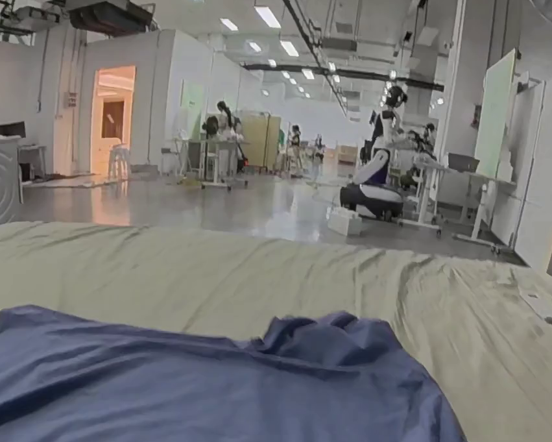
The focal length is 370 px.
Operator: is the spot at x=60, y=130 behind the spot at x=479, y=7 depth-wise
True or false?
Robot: true
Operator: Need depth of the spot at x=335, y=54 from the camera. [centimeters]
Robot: ~745 centimetres
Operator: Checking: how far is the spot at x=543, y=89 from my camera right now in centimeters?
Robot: ~274 centimetres
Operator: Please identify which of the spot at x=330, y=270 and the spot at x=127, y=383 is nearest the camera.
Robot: the spot at x=127, y=383
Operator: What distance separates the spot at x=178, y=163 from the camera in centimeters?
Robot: ~701 centimetres
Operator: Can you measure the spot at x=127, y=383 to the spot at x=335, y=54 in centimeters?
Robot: ~811 centimetres
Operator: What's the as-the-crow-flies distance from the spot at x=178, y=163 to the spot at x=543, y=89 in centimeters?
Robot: ~603 centimetres
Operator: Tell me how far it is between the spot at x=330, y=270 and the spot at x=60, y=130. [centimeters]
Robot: ~786 centimetres
